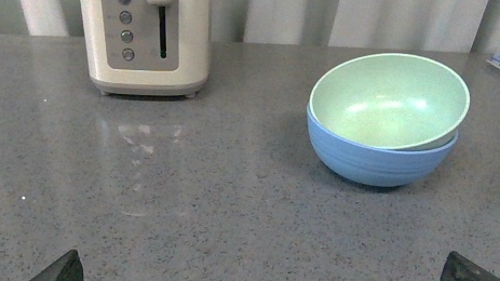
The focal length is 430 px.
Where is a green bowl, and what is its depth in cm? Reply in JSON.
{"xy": [394, 99], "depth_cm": 43.8}
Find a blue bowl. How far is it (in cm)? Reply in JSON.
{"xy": [361, 163], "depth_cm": 35.9}
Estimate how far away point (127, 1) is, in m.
0.464
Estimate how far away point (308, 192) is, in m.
0.384
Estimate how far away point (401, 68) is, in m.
0.419
